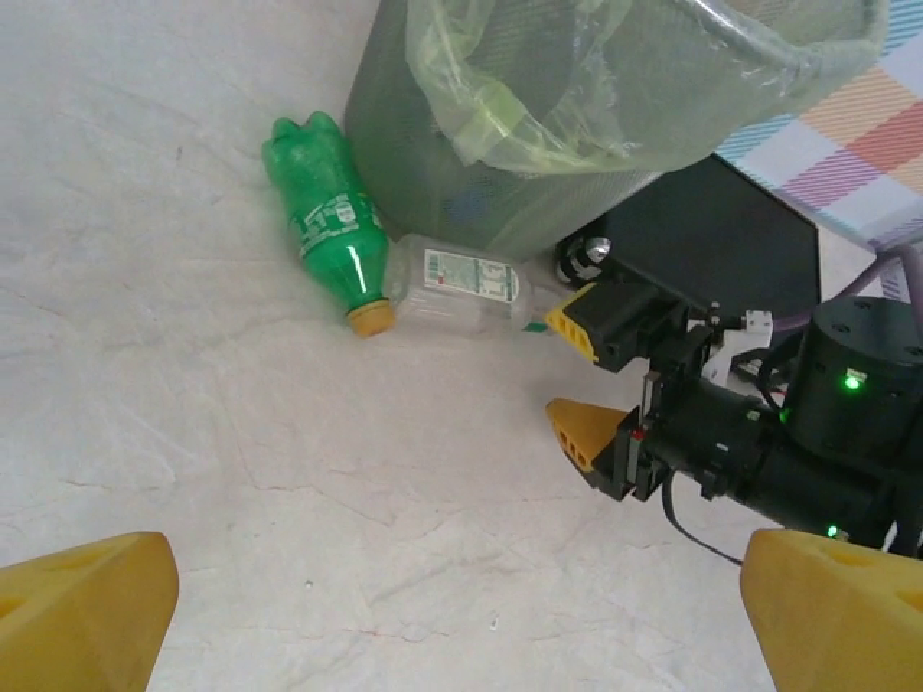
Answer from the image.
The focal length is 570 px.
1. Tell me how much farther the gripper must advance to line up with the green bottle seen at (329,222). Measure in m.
Still 0.305 m.
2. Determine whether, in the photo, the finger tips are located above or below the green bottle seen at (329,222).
The finger tips appear below the green bottle seen at (329,222) in the photo.
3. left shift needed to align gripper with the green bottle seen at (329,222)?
Yes
